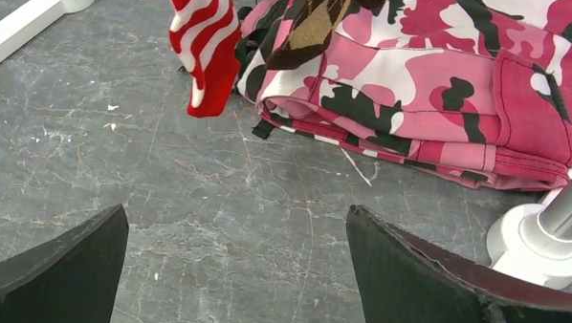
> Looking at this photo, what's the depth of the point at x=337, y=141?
about 37.5 cm
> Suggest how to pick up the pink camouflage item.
Pinch a loose fold and lift gently.
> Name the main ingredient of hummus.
Chickpeas
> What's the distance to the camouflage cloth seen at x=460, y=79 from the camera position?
about 37.3 cm
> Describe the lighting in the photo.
Fairly even, with soft shadows.
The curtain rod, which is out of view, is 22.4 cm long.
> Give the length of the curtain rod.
22.4 cm
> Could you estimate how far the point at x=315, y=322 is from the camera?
about 28.9 cm
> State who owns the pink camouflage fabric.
The photo can't show who owns it.
